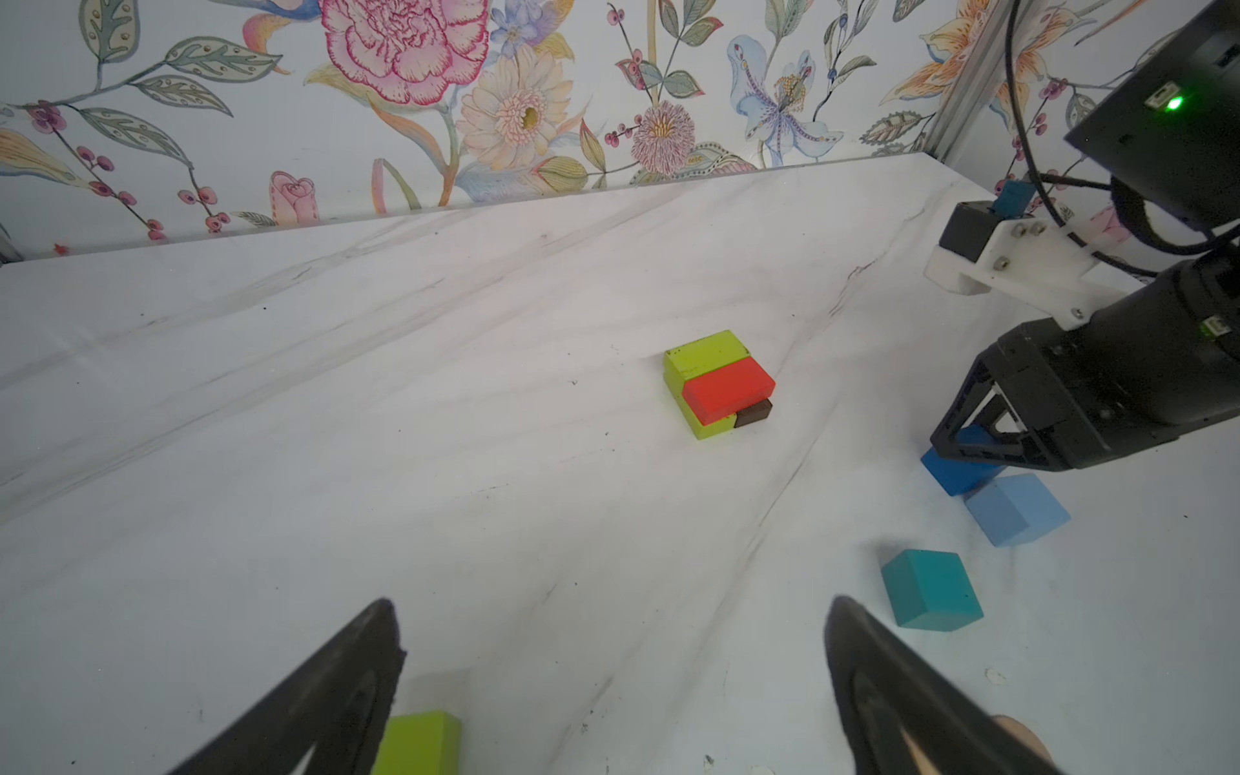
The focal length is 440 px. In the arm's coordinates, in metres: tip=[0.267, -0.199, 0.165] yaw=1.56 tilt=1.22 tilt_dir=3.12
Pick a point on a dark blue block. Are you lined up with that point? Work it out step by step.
Dark blue block: pixel (957, 472)
Going straight down, the gripper lands at: (596, 728)
Gap right in the picture ≈ 0.237 m
Gap up in the picture ≈ 0.126 m
Picture right, in the arm's axes = (cos(yaw), sin(yaw)) = (cos(1.56), sin(1.56)) = (0.011, 1.000)
Picture up, in the arm's axes = (-sin(yaw), cos(yaw)) = (-1.000, 0.011)
Move = gap right · picture right + gap up · picture up = 0.237 · (0.011, 1.000) + 0.126 · (-1.000, 0.011) = (-0.123, 0.238) m
Goal = tip + move = (0.267, -0.199) + (-0.123, 0.238) = (0.144, 0.039) m
Length of the move = √((-0.123)² + 0.238²) = 0.268 m
Lined up (within 0.02 m)? 0.268 ≥ 0.02, so no
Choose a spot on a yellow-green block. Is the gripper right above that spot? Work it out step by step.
Yellow-green block: pixel (418, 741)
Going straight down, the gripper lands at: (596, 728)
Gap right in the picture ≈ -0.075 m
Gap up in the picture ≈ -0.007 m
Picture right, in the arm's axes = (cos(yaw), sin(yaw)) = (cos(1.56), sin(1.56)) = (0.011, 1.000)
Picture up, in the arm's axes = (-sin(yaw), cos(yaw)) = (-1.000, 0.011)
Move = gap right · picture right + gap up · picture up = -0.075 · (0.011, 1.000) + (-0.007) · (-1.000, 0.011) = (0.006, -0.075) m
Goal = tip + move = (0.267, -0.199) + (0.006, -0.075) = (0.273, -0.274) m
Length of the move = √(0.006² + (-0.075)²) = 0.075 m
Lined up (within 0.02 m)? 0.075 ≥ 0.02, so no
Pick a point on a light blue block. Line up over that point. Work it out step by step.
Light blue block: pixel (1016, 509)
Going straight down, the gripper lands at: (596, 728)
Gap right in the picture ≈ 0.246 m
Gap up in the picture ≈ 0.094 m
Picture right, in the arm's axes = (cos(yaw), sin(yaw)) = (cos(1.56), sin(1.56)) = (0.011, 1.000)
Picture up, in the arm's axes = (-sin(yaw), cos(yaw)) = (-1.000, 0.011)
Move = gap right · picture right + gap up · picture up = 0.246 · (0.011, 1.000) + 0.094 · (-1.000, 0.011) = (-0.091, 0.247) m
Goal = tip + move = (0.267, -0.199) + (-0.091, 0.247) = (0.176, 0.048) m
Length of the move = √((-0.091)² + 0.247²) = 0.263 m
Lined up before moving (within 0.02 m)? 0.263 ≥ 0.02, so no
